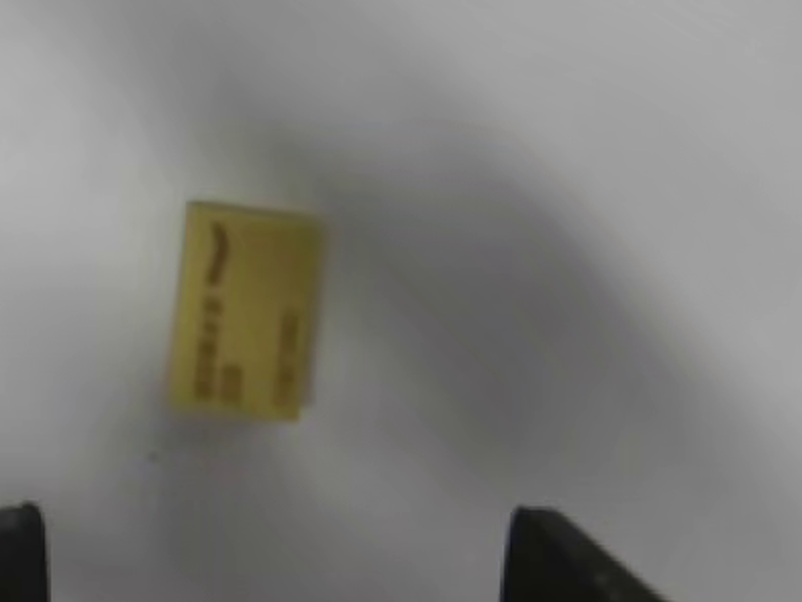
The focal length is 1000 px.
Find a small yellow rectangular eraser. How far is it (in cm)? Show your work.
Pixel: (254, 262)
Endpoints: (234, 416), (258, 211)
Size in the image = sqrt((258 - 234)^2 + (416 - 211)^2) = 206 px
Actual size: about 3.2 cm
Depth = focal length * actual size / size in the image = 1000 * 3.2 / 206 = 15.5 cm
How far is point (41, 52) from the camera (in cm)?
15.4
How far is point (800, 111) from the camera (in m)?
0.165
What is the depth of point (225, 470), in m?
0.168
